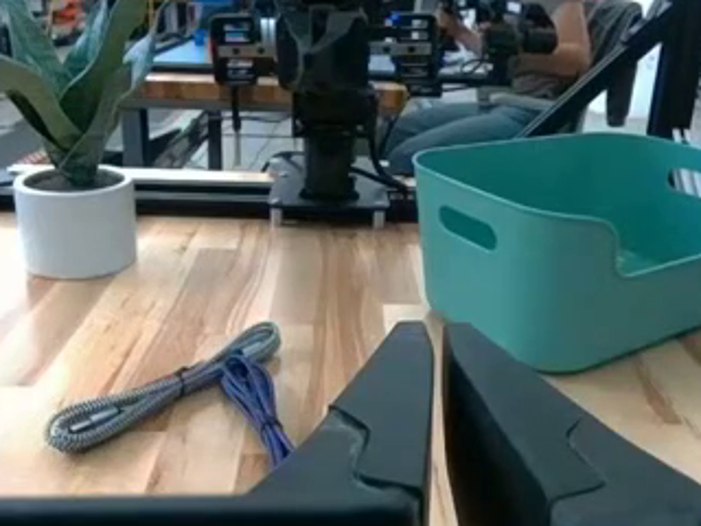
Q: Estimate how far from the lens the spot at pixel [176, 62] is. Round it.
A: 190 centimetres
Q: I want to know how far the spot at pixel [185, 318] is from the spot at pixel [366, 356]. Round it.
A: 15 centimetres
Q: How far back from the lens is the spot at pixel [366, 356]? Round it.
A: 50 centimetres
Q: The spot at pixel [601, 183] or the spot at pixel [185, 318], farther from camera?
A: The spot at pixel [601, 183]
